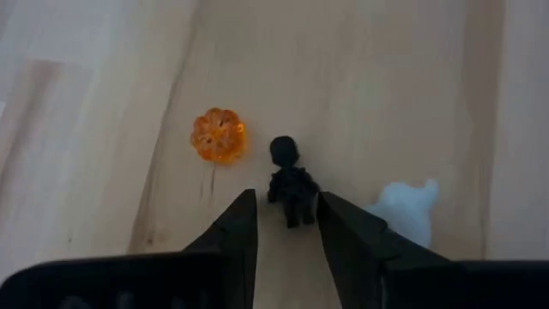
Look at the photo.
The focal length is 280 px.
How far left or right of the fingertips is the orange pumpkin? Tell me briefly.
The lateral offset of the orange pumpkin from the gripper fingertips is 3 cm left.
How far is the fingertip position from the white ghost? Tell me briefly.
Straight-line range from the fingertips to the white ghost: 4 cm.
